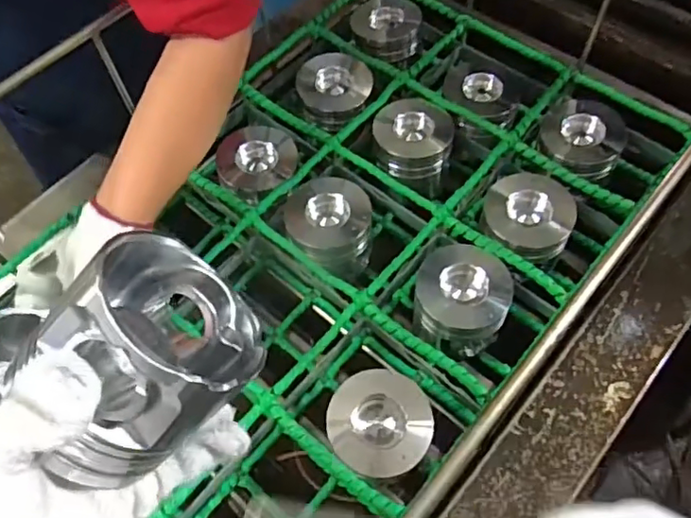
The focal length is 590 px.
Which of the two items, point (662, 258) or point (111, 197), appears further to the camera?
point (662, 258)

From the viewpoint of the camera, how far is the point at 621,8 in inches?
33.95

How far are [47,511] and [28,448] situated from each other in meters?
0.047

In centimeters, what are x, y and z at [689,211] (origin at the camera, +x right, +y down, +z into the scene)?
(39.5, -5.5, 67.8)

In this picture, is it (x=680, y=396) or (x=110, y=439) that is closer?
(x=110, y=439)

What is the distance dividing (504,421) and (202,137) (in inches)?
15.53

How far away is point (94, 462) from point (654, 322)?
56.0 centimetres

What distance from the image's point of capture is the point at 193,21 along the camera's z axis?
50.0 cm

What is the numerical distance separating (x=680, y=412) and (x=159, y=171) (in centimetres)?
122.4

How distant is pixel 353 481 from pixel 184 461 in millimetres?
212

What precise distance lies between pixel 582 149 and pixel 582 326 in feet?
0.689

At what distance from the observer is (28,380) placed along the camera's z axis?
9.67 inches

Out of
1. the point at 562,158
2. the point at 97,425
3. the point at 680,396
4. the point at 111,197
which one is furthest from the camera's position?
the point at 680,396

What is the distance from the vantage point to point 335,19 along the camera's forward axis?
812 millimetres

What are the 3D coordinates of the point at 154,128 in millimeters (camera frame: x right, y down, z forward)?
(-167, -115, 516)

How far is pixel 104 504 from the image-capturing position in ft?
0.964

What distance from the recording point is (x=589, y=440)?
569mm

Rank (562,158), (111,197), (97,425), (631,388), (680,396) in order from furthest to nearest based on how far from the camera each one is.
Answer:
1. (680,396)
2. (562,158)
3. (631,388)
4. (111,197)
5. (97,425)

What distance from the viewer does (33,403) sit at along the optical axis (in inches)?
9.66

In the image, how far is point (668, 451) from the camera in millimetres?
1218

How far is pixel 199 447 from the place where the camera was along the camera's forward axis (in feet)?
1.054

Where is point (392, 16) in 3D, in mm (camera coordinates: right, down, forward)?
(63, -322, 785)

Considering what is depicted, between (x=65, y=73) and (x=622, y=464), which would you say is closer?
(x=65, y=73)
